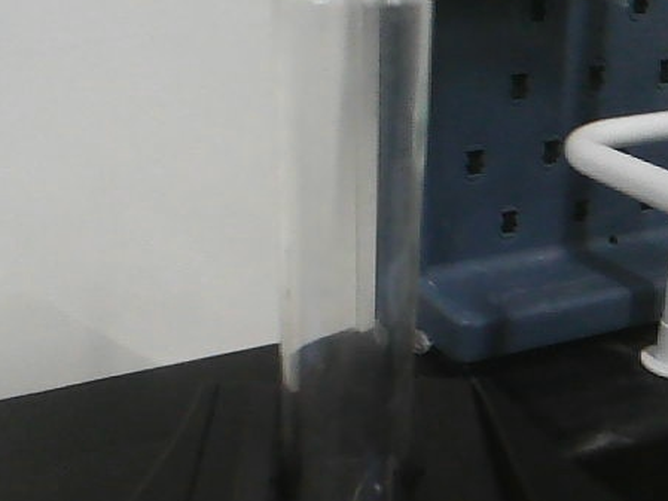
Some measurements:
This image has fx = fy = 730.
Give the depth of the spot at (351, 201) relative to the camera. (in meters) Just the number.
0.094
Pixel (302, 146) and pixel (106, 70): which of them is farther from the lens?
pixel (106, 70)
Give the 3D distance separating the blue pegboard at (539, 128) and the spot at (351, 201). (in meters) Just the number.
0.528
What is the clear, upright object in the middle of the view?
A transparent tube or cylinder
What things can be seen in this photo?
A clear upright cylinder, a blue panel with square holes, a bent white tube-like object, a plain white panel or wall, and a dark surface.
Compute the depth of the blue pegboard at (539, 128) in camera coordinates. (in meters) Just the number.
0.588
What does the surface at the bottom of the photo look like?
It is a dark, nearly black surface.
